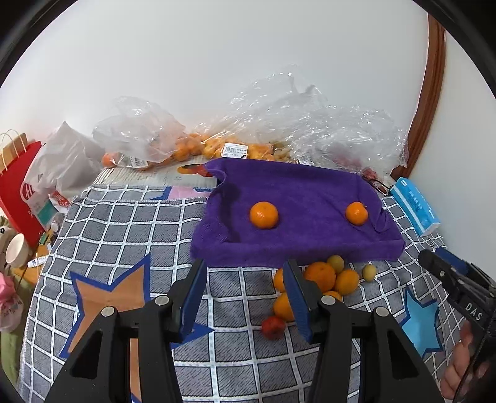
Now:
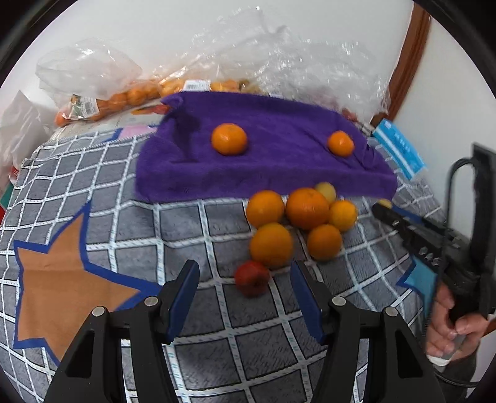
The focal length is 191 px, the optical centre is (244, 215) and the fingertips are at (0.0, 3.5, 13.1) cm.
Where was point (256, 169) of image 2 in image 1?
[284, 249]
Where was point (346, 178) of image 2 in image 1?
[354, 251]
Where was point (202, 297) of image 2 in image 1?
[238, 337]
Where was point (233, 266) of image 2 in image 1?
[261, 318]
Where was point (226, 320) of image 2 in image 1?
[253, 353]
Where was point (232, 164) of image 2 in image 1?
[267, 245]
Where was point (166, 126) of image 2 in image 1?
[214, 201]
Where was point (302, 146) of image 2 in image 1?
[324, 216]
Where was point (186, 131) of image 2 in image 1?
[228, 202]
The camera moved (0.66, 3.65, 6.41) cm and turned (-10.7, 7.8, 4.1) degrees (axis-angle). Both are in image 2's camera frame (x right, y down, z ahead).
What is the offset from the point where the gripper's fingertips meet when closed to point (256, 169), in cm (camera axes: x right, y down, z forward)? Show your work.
Match in image 1: (284, 249)
Lens distortion: small
Without the rotation = (284, 249) rotated by (10.7, -7.8, -4.1) degrees = (258, 211)
Shift in y = 211 − 169 = 42 px
Pixels from centre = 211 − 215 = -4 px
Depth = (focal length × move down − pixels from centre × move ahead) / shift = (191 × 3.65 − (-4) × 6.41) / 42 = (697.15 − (-25.64)) / 42 = 722.79 / 42 = 17.2 cm
Right of the camera ≈ 1.1 cm
Down from the camera ≈ -4.3 cm
Offset = (right, down, depth) − fingertips = (1.1, -4.3, 17.2) − (0.0, 3.5, 13.1) = (1.1, -7.8, 4.1) cm
Between the fingers? no
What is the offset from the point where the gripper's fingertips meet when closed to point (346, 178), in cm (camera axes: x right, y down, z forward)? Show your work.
Match in image 1: (354, 251)
Lens distortion: too large to triangulate
Estimated depth ≈ 20.1 cm
Right of the camera ≈ 12.0 cm
Down from the camera ≈ -4.4 cm
Offset = (right, down, depth) − fingertips = (12.0, -4.4, 20.1) − (0.0, 3.5, 13.1) = (12.0, -7.9, 7.0) cm
Between the fingers? no
